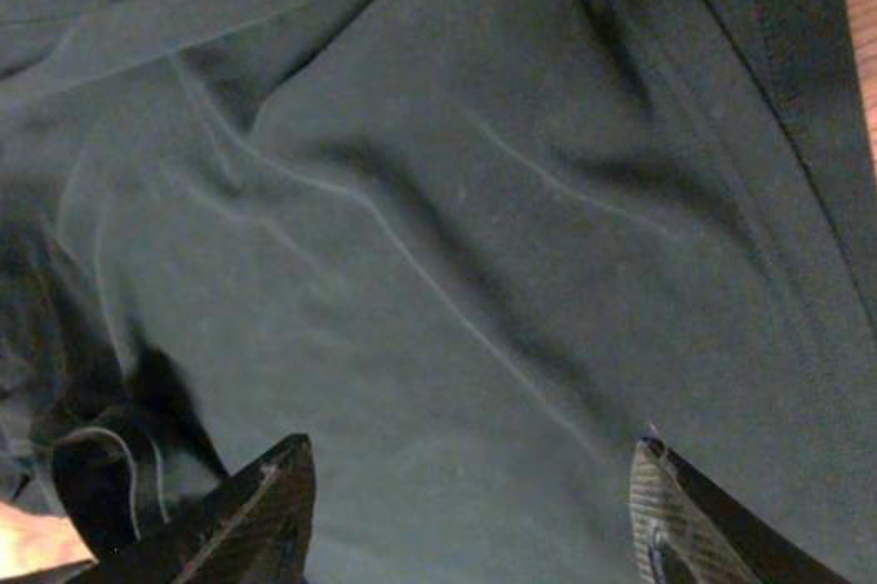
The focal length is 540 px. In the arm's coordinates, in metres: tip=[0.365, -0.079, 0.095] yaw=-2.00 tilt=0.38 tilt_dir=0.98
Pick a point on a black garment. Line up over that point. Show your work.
Black garment: pixel (470, 215)
Going straight down, the gripper lands at: (590, 280)
Error right in the image ≈ -0.045 m
Error up in the image ≈ 0.018 m
Image right, in the arm's axes = (cos(yaw), sin(yaw)) = (cos(-2.00), sin(-2.00)) = (-0.416, -0.909)
Image up, in the arm's axes = (-sin(yaw), cos(yaw)) = (0.909, -0.416)
Move = error right × image right + error up × image up = -0.045 × (-0.416, -0.909) + 0.018 × (0.909, -0.416) = (0.035, 0.033) m
New position = tip + move = (0.365, -0.079) + (0.035, 0.033) = (0.400, -0.046) m
Distance to move = √(0.035² + 0.033²) = 0.048 m
Lined up before moving (within 0.02 m)? 0.048 ≥ 0.02, so no
